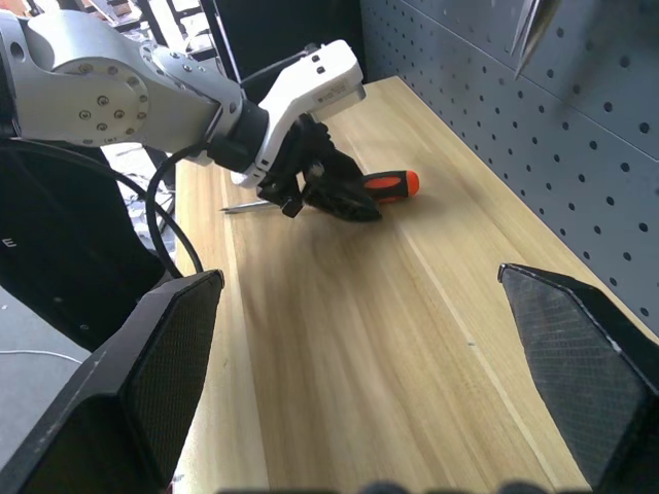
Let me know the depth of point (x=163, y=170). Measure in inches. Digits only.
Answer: 10.4
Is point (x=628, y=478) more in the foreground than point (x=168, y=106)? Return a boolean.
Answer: true
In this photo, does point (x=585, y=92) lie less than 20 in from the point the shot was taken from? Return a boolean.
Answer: true
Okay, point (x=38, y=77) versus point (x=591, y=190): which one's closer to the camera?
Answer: point (x=38, y=77)
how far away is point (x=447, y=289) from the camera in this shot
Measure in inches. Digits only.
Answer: 11.1
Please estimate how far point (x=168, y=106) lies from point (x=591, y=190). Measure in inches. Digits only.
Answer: 10.4
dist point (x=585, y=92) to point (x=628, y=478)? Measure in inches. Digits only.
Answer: 9.2
